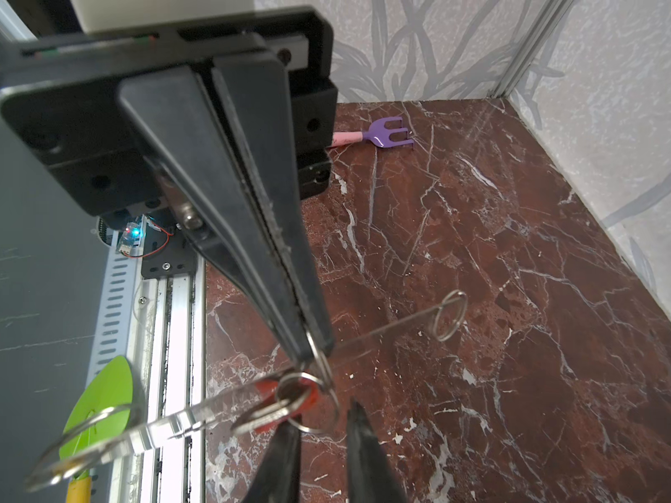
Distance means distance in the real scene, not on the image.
Query: The spot at (x=302, y=84) is how far from the spot at (x=276, y=212)? Use a full sentence.
Result: The spot at (x=276, y=212) and the spot at (x=302, y=84) sit about 2.7 inches from each other.
Query: The spot at (x=159, y=331) is how far from the spot at (x=378, y=326)? Use a full sentence.
Result: The spot at (x=378, y=326) and the spot at (x=159, y=331) sit about 11.4 inches from each other.
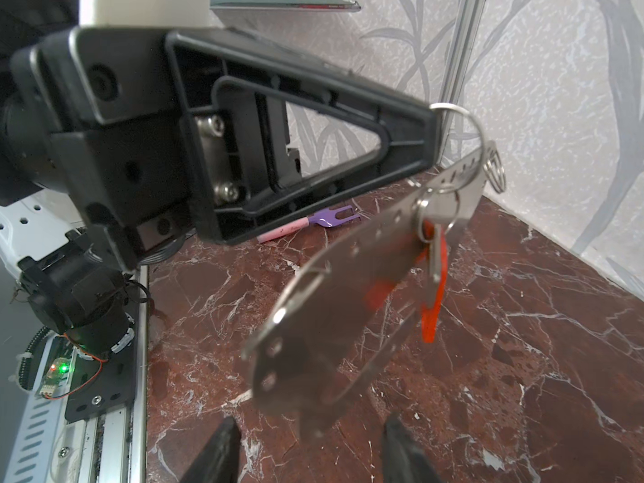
Query: The spot at (x=592, y=274) is how far from the spot at (x=510, y=182)? Use a full sentence.
Result: The spot at (x=510, y=182) and the spot at (x=592, y=274) sit about 9.5 inches from each other.
Query: The spot at (x=607, y=211) is how far from the spot at (x=334, y=93)? Use a full sentence.
Result: The spot at (x=334, y=93) and the spot at (x=607, y=211) sit about 26.0 inches from each other.
